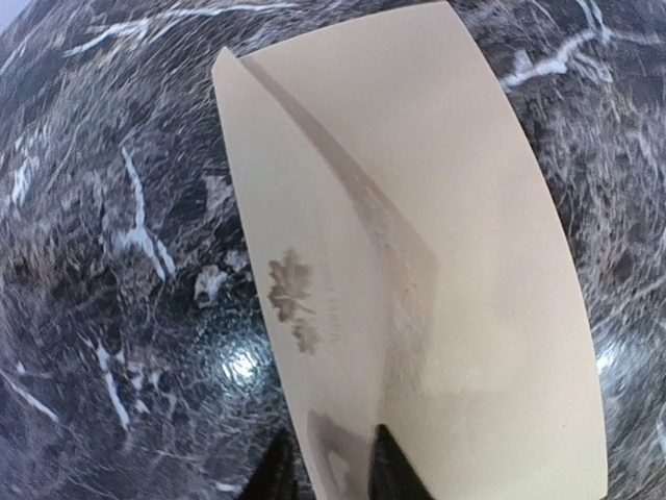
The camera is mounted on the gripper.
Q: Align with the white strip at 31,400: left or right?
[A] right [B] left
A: [B] left
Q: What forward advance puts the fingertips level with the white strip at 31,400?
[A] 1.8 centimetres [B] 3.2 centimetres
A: [B] 3.2 centimetres
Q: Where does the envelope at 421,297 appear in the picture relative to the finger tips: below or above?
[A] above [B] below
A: [A] above
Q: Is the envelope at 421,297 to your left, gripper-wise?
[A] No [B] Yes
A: [A] No
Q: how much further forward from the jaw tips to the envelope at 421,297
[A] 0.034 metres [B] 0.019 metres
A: [A] 0.034 metres
